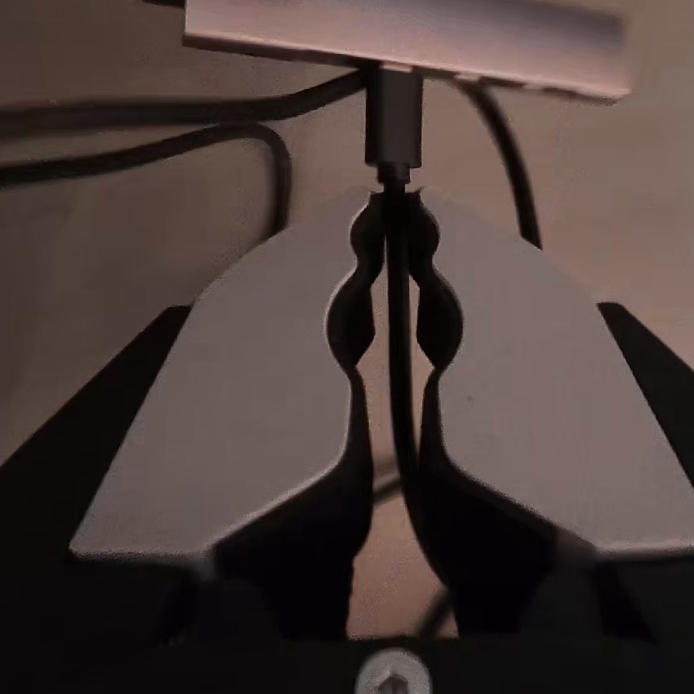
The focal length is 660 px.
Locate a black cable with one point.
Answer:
[391, 121]

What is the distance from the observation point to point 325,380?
3.37 inches

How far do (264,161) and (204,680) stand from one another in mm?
181

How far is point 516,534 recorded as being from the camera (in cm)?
7.0

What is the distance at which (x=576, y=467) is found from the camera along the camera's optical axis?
7.4 cm

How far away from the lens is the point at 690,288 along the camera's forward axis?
0.24 m

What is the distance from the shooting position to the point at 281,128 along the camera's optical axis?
214mm

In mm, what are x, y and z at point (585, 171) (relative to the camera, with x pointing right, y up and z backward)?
(89, 65, -230)

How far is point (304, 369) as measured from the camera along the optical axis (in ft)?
0.29

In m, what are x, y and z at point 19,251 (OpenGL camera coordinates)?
(-0.099, 0.031, -0.207)

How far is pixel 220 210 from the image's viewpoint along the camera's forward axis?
21.4 centimetres

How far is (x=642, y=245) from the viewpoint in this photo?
235 millimetres

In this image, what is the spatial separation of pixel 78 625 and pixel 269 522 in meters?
0.02
